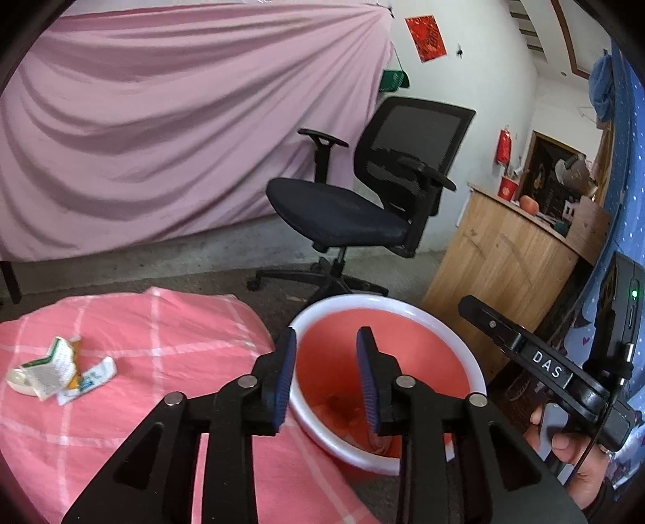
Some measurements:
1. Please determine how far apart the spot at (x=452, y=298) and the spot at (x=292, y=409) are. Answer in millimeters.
684 mm
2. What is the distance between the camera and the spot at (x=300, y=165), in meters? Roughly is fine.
0.96 m
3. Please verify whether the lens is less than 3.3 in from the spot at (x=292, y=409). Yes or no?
no
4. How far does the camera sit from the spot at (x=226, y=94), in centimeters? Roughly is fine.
65 cm
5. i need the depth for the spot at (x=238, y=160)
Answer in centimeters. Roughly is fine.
82 cm
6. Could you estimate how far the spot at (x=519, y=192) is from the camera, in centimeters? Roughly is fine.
254 cm
